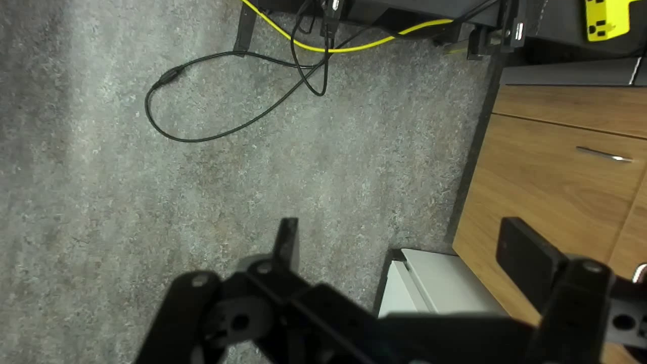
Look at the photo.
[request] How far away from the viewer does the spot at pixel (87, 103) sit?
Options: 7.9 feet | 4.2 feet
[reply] 4.2 feet
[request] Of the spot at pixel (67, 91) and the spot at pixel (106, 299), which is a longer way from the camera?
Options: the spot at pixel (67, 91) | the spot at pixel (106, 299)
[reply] the spot at pixel (106, 299)
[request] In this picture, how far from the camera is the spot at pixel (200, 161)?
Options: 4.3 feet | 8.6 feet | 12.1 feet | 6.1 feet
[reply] 4.3 feet
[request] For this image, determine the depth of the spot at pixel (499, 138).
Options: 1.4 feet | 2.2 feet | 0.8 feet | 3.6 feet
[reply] 3.6 feet
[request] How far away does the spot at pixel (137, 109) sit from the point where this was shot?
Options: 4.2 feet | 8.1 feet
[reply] 4.2 feet
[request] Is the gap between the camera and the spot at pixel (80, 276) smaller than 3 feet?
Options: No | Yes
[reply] No
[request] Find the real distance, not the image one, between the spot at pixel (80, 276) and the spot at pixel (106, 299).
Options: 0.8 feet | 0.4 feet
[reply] 0.4 feet
